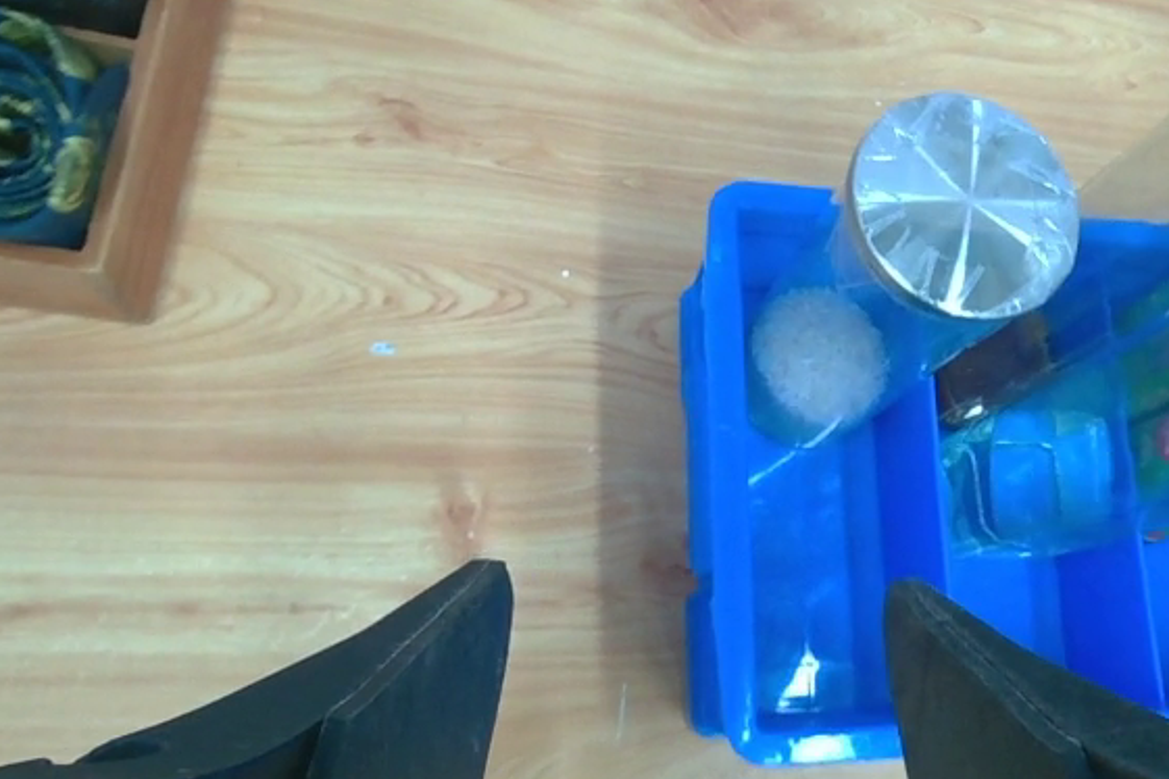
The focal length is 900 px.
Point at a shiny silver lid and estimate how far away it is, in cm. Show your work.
Position in the image: (959, 198)
Edges: (850, 168), (1075, 243)
Span in pixels = √((1075 − 850)² + (243 − 168)²) = 237 px
Real span ≈ 6.7 cm
Depth = focal length × real span / span in pixels = 900 × 6.7 / 237 = 25.4 cm
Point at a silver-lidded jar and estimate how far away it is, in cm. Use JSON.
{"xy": [936, 259], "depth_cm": 24.2}
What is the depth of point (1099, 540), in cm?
32.9
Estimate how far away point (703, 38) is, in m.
0.43
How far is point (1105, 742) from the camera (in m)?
0.08
